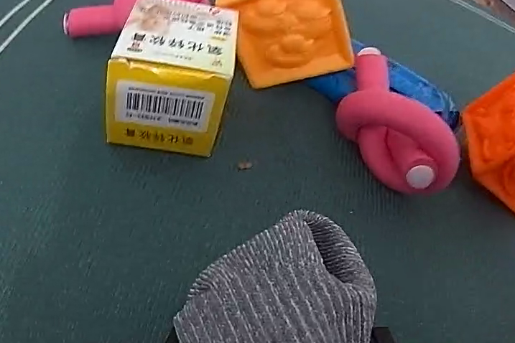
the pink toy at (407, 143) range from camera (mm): 174
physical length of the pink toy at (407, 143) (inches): 2.2
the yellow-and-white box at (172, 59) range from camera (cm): 14.4
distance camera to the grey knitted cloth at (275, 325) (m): 0.097
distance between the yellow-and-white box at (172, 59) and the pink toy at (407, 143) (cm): 9.8
